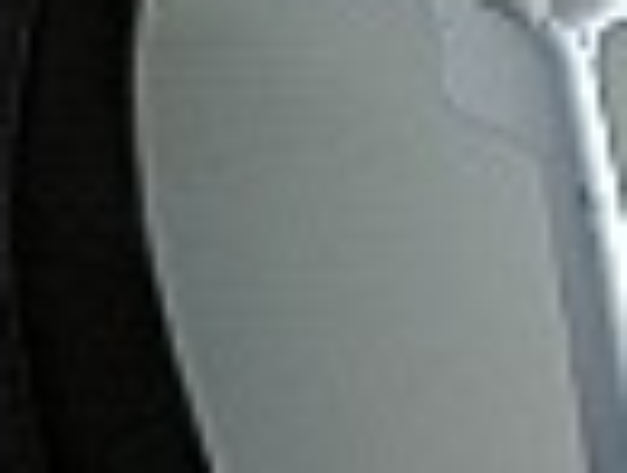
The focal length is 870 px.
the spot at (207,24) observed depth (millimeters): 337
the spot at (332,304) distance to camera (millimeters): 305
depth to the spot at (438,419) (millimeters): 290
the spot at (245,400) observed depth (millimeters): 310
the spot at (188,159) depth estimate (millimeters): 330
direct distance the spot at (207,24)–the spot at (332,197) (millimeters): 86
